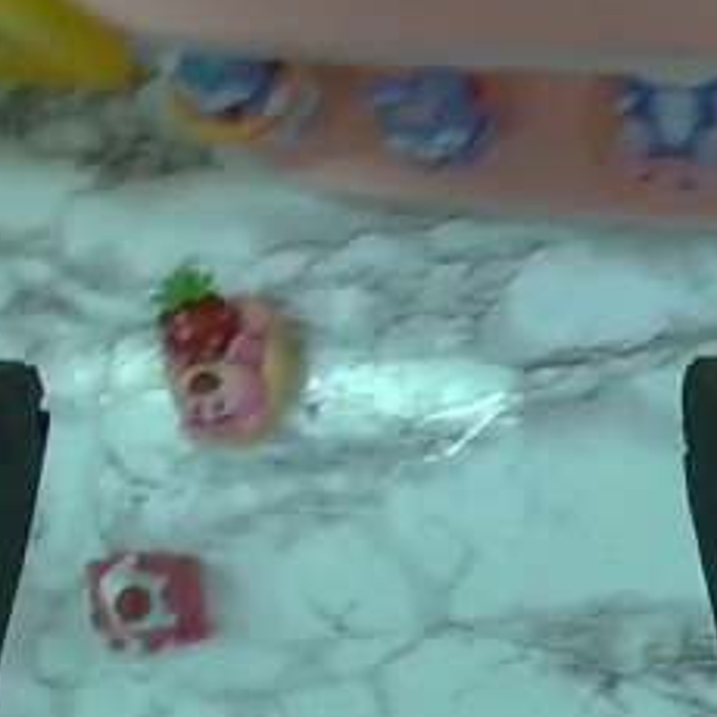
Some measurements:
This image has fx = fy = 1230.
The pink strawberry-topped plastic figurine at 229,353 measures 2.2 inches across.
From the lens, the red toy at 144,596 is about 18.0 inches away.
The z-distance from the camera to the pink strawberry-topped plastic figurine at 229,353 is 19.2 inches.
